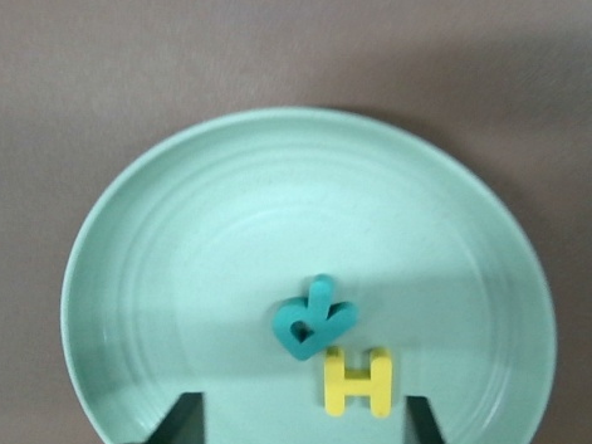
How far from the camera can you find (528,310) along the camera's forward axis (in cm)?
17.7

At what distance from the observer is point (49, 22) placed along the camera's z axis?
7.88 inches

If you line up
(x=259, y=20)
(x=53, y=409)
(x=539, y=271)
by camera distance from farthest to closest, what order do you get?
(x=53, y=409), (x=259, y=20), (x=539, y=271)

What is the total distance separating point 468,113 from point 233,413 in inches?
6.70

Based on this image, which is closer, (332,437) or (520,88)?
(520,88)

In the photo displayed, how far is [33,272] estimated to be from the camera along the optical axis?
0.760 feet

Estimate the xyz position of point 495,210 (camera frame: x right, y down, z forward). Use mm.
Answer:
(70, -4, 166)

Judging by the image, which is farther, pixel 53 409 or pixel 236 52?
pixel 53 409

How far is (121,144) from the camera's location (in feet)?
0.684

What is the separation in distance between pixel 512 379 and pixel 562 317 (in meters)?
0.035

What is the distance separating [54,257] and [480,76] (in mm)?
197

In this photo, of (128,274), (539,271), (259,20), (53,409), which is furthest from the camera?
(53,409)

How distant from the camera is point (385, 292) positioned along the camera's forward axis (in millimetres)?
202

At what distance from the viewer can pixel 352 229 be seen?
19.7 centimetres

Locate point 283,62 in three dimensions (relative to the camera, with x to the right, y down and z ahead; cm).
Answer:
(-0.4, -6.1, 18.9)

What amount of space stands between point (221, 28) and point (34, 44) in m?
0.076

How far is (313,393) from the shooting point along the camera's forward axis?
0.724 ft

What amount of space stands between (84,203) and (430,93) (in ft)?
0.498

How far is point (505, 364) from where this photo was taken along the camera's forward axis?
0.191 meters

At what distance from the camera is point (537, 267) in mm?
167

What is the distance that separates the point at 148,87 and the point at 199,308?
0.095m

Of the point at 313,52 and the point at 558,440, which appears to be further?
the point at 558,440

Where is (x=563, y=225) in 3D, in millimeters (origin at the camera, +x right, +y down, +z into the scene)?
(108, 1, 188)
